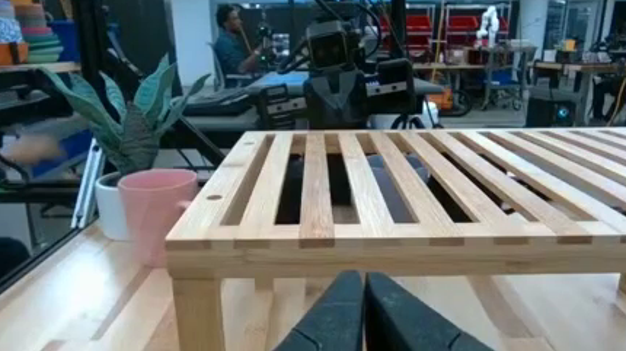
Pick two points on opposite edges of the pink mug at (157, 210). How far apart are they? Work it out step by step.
Physical span: about 13.2 cm
Edges: (157, 169), (157, 267)
Apparent span = 267 - 169 = 98 px
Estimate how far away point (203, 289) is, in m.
0.217
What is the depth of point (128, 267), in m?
0.612
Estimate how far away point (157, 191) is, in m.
0.560
